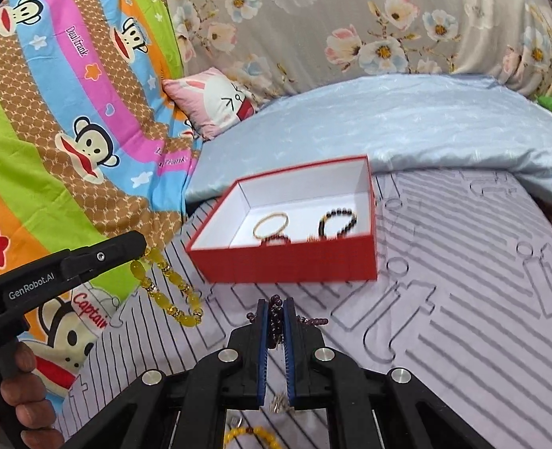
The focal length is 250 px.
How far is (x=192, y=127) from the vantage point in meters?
0.95

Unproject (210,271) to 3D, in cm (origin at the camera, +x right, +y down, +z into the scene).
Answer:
(-8.5, 6.0, 31.0)

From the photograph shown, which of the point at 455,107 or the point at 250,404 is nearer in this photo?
the point at 250,404

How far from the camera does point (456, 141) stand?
35.7 cm

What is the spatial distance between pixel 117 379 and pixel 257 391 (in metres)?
0.32

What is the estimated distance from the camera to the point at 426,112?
20.29 inches

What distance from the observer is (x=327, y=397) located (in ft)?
0.18

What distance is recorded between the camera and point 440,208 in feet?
0.94

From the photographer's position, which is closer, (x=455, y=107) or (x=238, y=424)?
(x=238, y=424)

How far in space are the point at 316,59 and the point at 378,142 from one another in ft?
2.55

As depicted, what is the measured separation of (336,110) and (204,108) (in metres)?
0.54

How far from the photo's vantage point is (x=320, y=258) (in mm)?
240

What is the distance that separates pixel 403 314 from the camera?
0.20m

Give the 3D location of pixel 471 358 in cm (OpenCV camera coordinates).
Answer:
(16.7, 10.8, 13.6)

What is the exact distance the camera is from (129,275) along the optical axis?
16.30 inches

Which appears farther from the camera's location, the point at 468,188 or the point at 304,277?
the point at 468,188

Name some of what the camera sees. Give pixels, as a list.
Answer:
- dark purple bead strand (275, 321)

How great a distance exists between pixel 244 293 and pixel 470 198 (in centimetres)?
34.8
